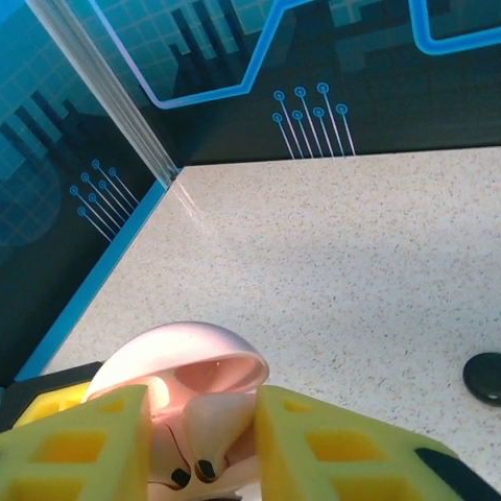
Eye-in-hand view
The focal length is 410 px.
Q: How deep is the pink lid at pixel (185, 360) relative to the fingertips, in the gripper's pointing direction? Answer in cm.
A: About 0.5 cm along the axis.
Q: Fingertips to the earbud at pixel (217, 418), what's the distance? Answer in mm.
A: I'd put it at 4 mm.
